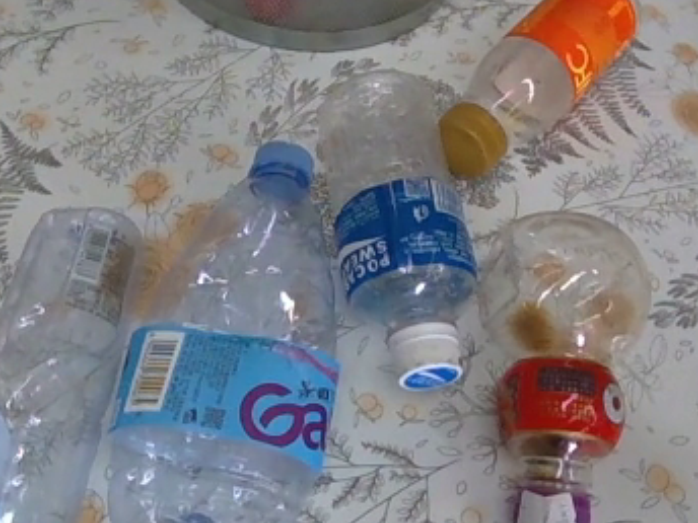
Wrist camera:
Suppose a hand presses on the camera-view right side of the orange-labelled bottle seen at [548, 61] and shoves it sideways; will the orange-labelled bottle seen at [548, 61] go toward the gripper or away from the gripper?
toward the gripper
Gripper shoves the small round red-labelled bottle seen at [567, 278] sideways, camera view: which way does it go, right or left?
right
